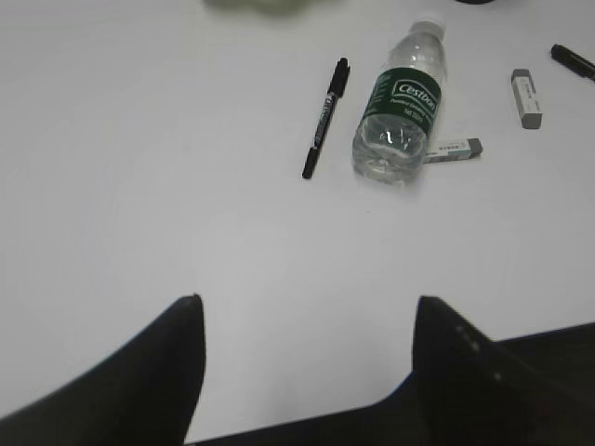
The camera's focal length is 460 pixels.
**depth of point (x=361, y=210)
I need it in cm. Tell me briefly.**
37.8 cm from the camera.

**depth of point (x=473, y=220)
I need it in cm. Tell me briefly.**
37.5 cm from the camera.

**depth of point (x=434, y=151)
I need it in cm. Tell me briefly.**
39.5 cm from the camera.

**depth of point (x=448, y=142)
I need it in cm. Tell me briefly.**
40.0 cm from the camera.

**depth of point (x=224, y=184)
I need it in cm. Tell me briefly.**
38.8 cm from the camera.

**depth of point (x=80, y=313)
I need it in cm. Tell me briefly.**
33.5 cm from the camera.

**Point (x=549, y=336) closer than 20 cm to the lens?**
nope

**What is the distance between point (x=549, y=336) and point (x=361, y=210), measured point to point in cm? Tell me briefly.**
About 16.4 cm apart.

